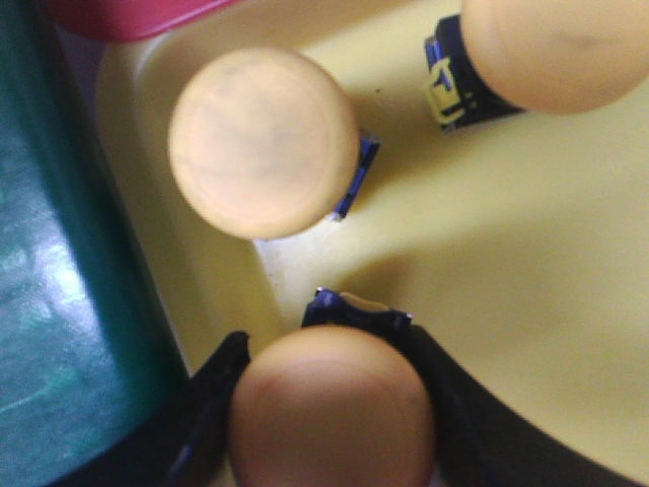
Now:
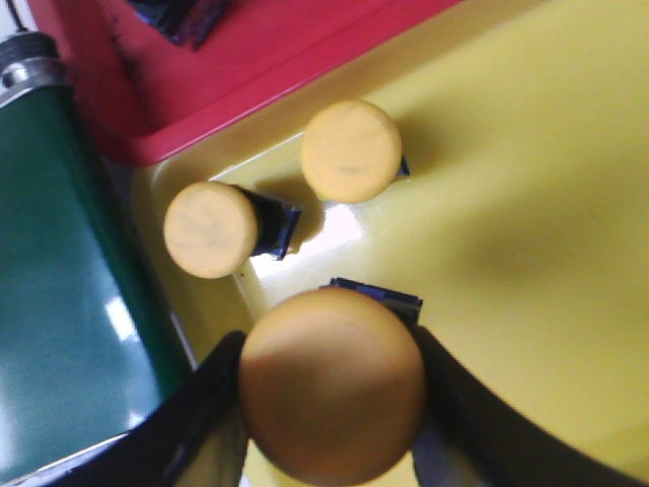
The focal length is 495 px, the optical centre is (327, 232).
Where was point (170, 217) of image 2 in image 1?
[185, 114]
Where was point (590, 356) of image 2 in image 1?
out of view
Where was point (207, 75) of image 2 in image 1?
out of view
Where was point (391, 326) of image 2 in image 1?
moved
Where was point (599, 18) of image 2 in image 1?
out of view
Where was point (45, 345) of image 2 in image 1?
out of view
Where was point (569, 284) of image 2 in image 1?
out of view
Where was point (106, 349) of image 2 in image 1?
[40, 359]
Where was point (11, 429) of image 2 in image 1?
out of view
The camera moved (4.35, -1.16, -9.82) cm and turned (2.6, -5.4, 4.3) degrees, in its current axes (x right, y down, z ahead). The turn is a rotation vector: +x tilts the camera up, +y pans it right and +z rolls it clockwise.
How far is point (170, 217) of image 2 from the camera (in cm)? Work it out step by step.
In image 1: (185, 114)
Lens distortion: small
Corrected for the turn = (185, 114) rotated by (-2.6, 5.4, -4.3) degrees = (228, 149)
Parallax in y = 149 - 217 = -68 px
Pixels from centre = 149 - 232 = -83 px
Depth = (focal length * move down - pixels from centre * move ahead) / parallax = (495 * (-1.16) - (-83) * (-9.82)) / (-68) = (-574.2 - 815.06) / (-68) = -1389.26 / (-68) = 20.4 cm
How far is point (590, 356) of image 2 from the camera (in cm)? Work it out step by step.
In image 1: out of view, so can't triangulate
Depth ~ 24.2 cm
